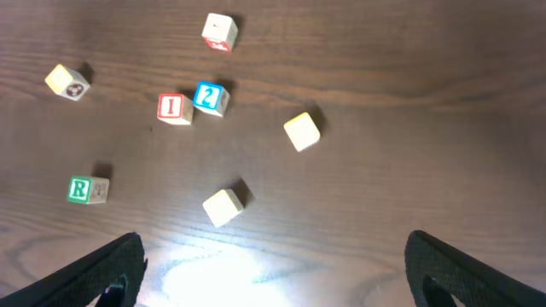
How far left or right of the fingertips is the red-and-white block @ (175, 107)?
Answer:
Estimate: 11.2 cm to the left.
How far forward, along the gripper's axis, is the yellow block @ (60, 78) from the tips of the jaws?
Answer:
Roughly 28.5 cm ahead of the tips.
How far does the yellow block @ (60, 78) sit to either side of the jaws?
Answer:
That's 27.1 cm to the left.
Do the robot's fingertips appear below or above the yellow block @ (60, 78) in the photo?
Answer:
The robot's fingertips appear below the yellow block @ (60, 78) in the photo.
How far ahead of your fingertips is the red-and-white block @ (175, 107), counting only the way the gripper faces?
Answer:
Estimated 24.2 cm.
